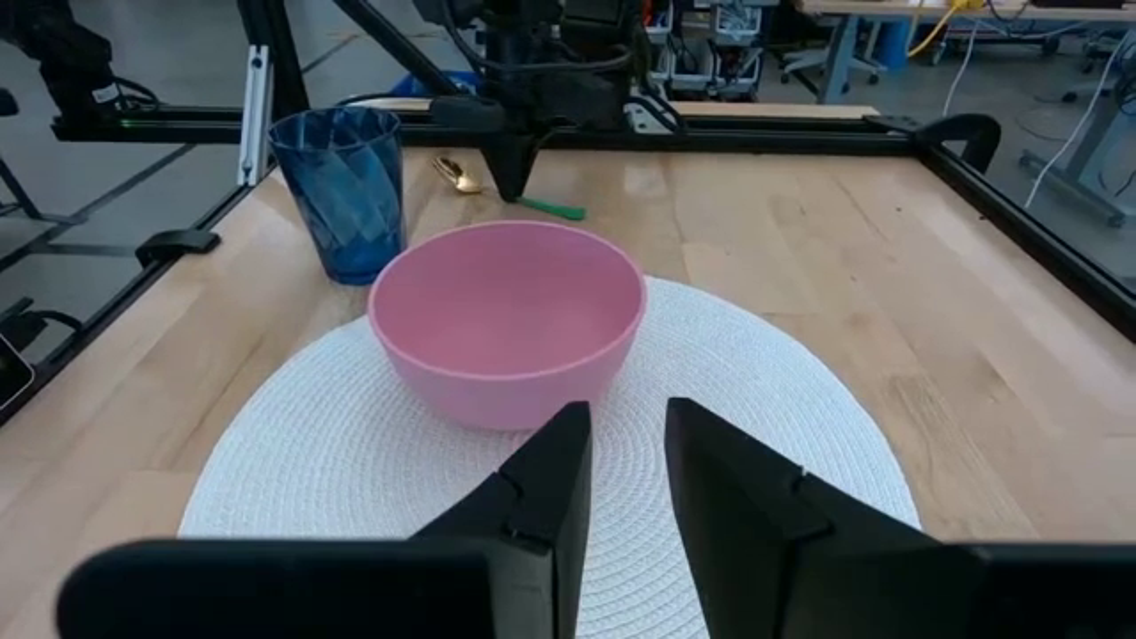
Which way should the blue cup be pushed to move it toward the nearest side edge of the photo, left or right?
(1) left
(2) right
(1) left
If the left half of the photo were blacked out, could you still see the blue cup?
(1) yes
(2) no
(2) no
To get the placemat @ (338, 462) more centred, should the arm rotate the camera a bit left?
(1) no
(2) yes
(2) yes
